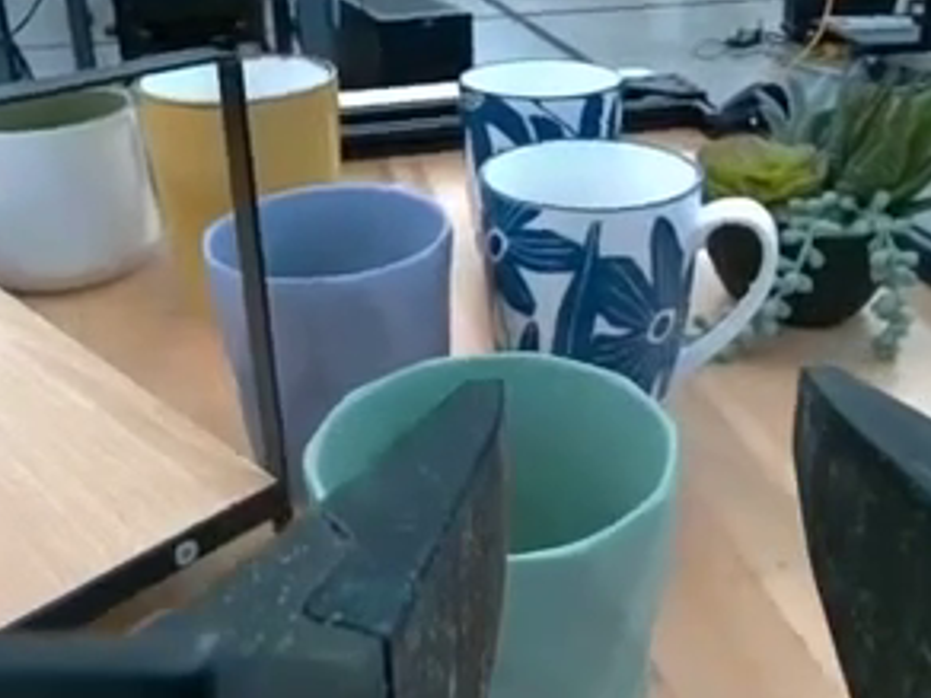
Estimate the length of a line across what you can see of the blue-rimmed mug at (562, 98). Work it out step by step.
Physical size ≈ 7.9 cm
Endpoints: (465, 123), (620, 85)
Size in pixels = √((620 - 465)² + (123 - 85)²) = 160 px
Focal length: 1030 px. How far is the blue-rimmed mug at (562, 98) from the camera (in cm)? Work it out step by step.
Depth = focal length · physical size / size in pixels = 1030 · 7.9 / 160 = 50.9 cm
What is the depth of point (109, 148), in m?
0.53
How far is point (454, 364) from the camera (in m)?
0.28
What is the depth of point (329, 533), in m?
0.07
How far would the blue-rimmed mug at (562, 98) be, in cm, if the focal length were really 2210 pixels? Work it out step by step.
Depth = focal length · physical size / size in pixels = 2210 · 7.9 / 160 = 109.1 cm
